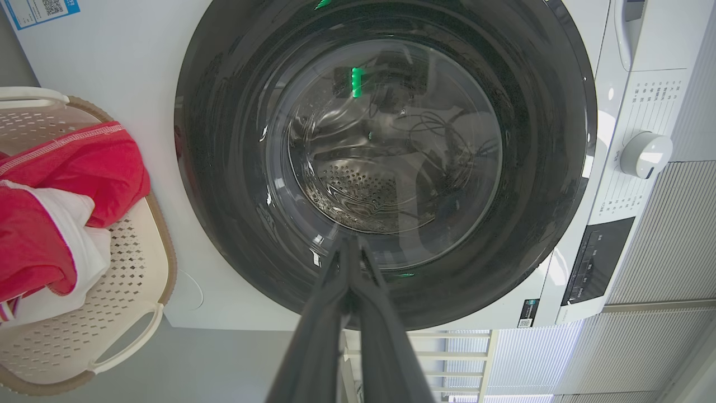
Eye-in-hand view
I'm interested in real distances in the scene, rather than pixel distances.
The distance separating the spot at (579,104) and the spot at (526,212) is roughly 4.8 inches.
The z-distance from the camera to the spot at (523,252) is 12.7 inches.
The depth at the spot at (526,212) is 12.1 inches.
